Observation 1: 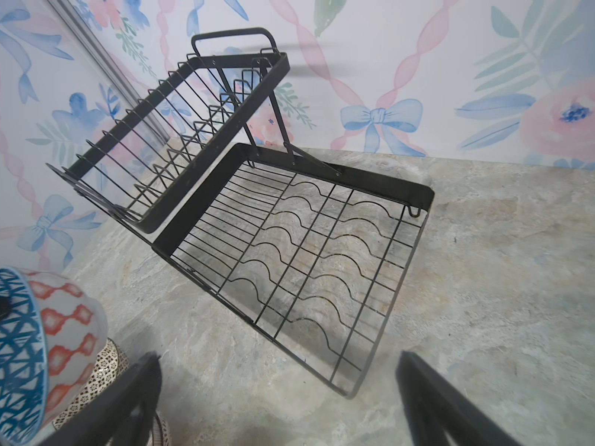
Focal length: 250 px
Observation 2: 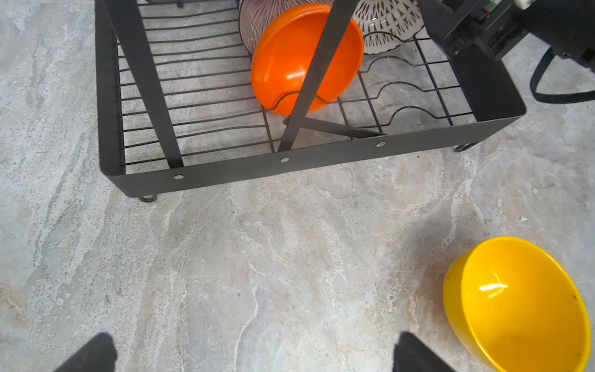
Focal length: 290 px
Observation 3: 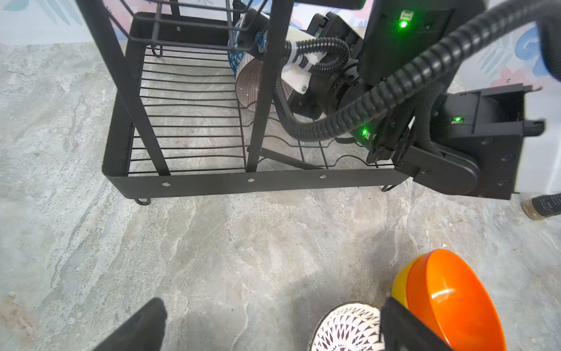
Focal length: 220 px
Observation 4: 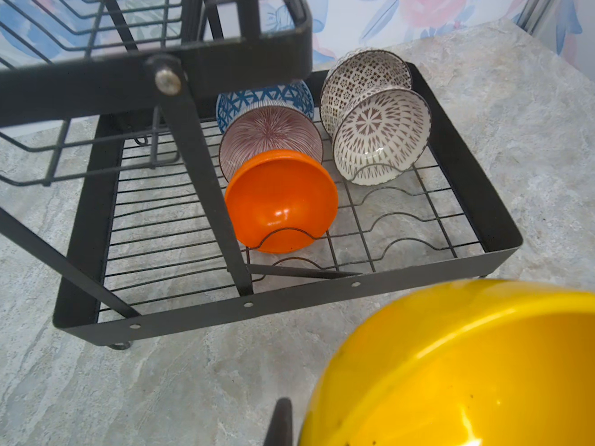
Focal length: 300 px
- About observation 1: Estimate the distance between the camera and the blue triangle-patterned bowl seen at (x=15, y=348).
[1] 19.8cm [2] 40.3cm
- 1
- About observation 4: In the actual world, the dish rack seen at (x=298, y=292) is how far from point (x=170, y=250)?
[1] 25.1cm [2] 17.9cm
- 2
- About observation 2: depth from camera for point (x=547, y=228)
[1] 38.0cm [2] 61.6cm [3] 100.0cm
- 1
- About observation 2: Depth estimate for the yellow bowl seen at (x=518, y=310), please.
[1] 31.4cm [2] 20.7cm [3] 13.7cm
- 1
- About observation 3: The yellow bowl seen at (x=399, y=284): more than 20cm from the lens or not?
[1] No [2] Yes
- 2
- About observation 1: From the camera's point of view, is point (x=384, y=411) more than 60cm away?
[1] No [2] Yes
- 1
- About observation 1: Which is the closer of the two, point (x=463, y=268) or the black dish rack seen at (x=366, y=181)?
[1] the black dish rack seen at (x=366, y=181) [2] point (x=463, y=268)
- 2
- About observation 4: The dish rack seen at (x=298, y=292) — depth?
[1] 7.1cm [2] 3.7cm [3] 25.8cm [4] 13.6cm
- 3
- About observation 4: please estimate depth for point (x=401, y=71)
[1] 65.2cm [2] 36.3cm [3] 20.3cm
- 2
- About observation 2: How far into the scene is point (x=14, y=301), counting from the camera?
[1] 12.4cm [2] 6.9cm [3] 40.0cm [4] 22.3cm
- 4
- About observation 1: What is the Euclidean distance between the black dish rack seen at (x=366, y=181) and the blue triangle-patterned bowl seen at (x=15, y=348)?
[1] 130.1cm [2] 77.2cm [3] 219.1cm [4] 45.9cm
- 4
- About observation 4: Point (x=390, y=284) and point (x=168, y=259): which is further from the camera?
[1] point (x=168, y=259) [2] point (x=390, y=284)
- 1
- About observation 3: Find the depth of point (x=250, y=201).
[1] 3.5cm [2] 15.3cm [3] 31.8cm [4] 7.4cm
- 3
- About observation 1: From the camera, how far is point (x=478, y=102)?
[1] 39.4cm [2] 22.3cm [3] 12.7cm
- 1
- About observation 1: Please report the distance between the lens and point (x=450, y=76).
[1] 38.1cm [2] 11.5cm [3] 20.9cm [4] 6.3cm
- 1
